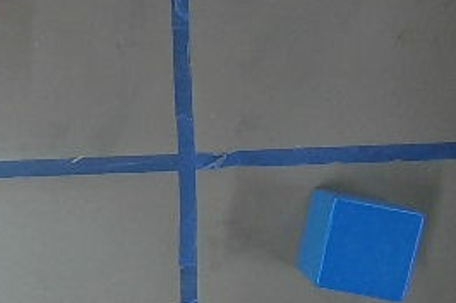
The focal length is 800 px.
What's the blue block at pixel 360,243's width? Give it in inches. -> 2.4
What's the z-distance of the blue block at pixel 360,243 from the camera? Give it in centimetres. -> 41.9
